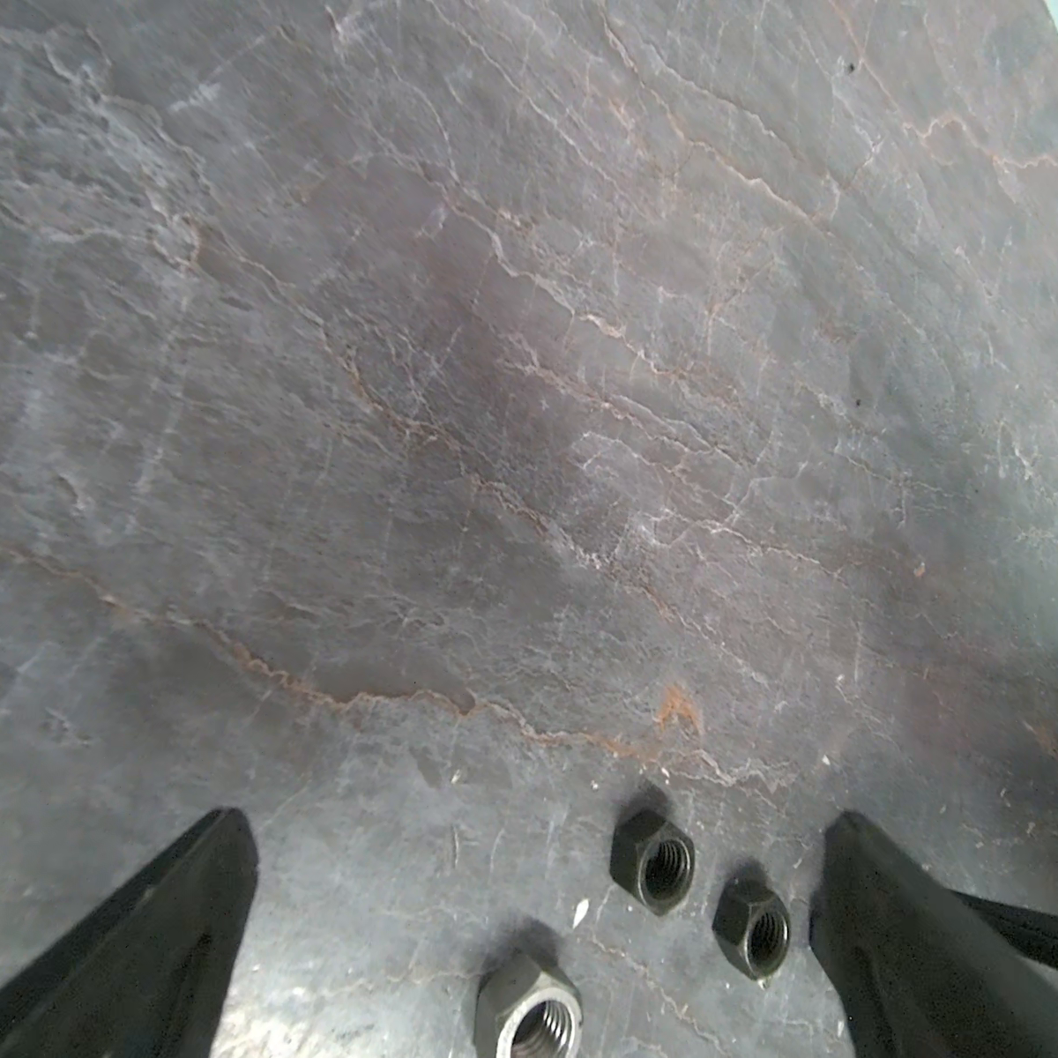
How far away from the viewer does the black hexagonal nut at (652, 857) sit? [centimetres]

16.9 centimetres

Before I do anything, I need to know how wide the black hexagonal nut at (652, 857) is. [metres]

0.025 metres

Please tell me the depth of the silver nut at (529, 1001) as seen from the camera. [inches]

5.5 inches

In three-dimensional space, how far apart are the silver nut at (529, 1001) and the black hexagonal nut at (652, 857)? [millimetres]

48 millimetres

